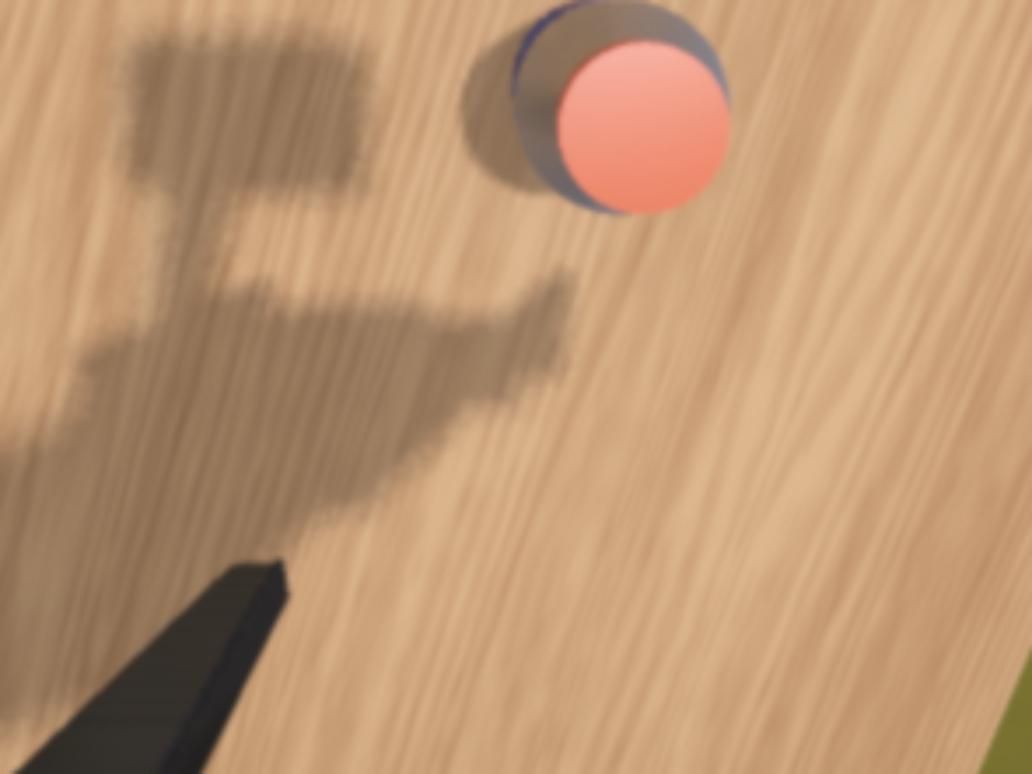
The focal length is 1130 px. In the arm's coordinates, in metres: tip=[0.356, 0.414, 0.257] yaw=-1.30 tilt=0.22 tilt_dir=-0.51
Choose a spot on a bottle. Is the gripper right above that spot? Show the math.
Bottle: at (620, 106)
Where the gripper would land: (563, 174)
Gap right in the image ≈ 0.005 m
Gap up in the image ≈ 0.031 m
Image right, in the arm's axes = (cos(yaw), sin(yaw)) = (cos(-1.30), sin(-1.30)) = (0.267, -0.964)
Image up, in the arm's axes = (-sin(yaw), cos(yaw)) = (0.964, 0.267)
Move = gap right × image right + gap up × image up = 0.005 × (0.267, -0.964) + 0.031 × (0.964, 0.267) = (0.031, 0.003) m
Target = tip + move = (0.356, 0.414) + (0.031, 0.003) = (0.387, 0.417) m
Length of the move = √(0.031² + 0.003²) = 0.031 m
Lined up (within 0.02 m)? 0.031 ≥ 0.02, so no
